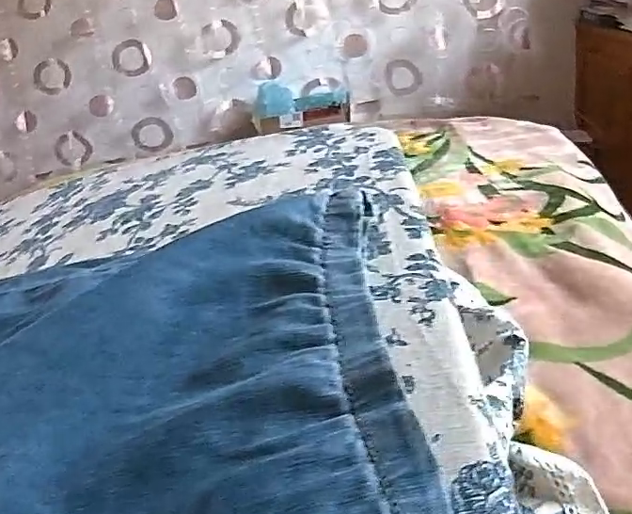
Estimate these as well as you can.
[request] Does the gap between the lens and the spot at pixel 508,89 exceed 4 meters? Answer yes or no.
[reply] no
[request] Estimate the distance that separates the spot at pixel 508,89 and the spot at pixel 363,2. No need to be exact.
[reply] roughly 0.6 meters
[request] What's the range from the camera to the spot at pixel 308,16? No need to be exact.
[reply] roughly 2.0 meters
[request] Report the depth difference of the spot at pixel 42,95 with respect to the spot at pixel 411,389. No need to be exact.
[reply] roughly 1.9 meters
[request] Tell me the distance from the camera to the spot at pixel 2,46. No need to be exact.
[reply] roughly 2.0 meters
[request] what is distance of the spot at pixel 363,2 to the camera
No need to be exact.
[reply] roughly 2.0 meters
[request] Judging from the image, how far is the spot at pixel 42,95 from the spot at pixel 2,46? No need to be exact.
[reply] roughly 0.3 meters
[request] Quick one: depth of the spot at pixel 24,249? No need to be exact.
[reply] roughly 0.5 meters
